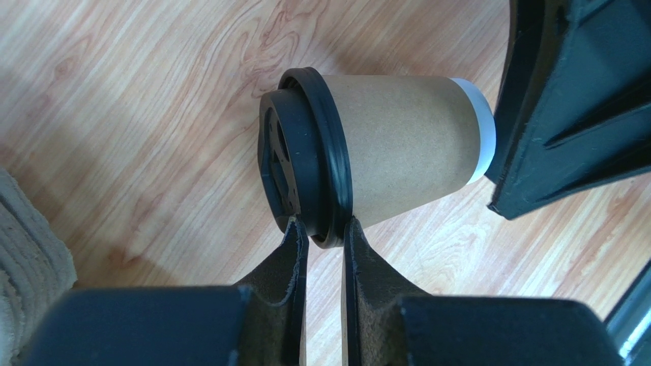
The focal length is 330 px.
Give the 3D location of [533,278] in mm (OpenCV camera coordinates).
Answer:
(170, 77, 274)

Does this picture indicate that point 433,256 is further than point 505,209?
Yes

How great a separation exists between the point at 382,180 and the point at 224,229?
0.116 m

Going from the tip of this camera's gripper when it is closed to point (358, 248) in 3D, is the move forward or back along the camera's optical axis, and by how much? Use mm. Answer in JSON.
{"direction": "back", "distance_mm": 43}

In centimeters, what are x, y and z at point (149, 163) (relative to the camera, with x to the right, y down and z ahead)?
(-10.5, -1.3, 19.1)

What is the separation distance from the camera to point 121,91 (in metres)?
0.182

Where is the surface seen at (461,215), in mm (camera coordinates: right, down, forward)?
(98, 22, 247)

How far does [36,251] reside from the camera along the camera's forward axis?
0.436 feet

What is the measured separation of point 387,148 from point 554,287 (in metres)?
0.245

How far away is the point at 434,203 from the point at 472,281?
0.075 metres

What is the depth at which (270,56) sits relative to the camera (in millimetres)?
198

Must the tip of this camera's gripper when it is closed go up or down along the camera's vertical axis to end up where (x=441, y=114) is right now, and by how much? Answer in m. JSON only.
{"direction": "up", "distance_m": 0.051}

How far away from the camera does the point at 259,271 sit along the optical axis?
87 millimetres

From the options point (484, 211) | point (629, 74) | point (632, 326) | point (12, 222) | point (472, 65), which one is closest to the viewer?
point (629, 74)

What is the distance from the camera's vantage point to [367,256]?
99 mm

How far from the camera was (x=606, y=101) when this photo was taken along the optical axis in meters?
0.113

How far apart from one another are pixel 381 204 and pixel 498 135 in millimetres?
74

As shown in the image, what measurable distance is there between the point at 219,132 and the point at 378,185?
0.362 ft

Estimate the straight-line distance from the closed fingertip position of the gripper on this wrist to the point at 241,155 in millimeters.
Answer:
85

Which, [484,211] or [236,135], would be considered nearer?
[236,135]

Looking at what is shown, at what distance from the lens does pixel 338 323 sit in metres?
0.236

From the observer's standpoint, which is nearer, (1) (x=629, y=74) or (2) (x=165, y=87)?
(1) (x=629, y=74)

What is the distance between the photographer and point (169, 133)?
0.191 m

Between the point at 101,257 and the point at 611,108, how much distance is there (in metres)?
0.254

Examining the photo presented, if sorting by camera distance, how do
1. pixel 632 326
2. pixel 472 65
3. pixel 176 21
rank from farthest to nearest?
pixel 632 326 → pixel 472 65 → pixel 176 21

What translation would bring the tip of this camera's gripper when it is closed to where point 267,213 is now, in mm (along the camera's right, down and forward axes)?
(-39, -1, 63)

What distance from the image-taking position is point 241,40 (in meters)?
0.193
